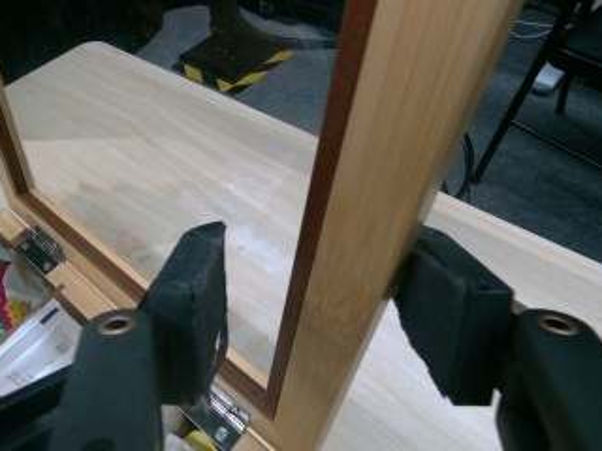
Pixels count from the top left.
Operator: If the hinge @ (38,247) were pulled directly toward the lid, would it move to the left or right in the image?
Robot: right
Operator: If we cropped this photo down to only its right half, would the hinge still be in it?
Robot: no
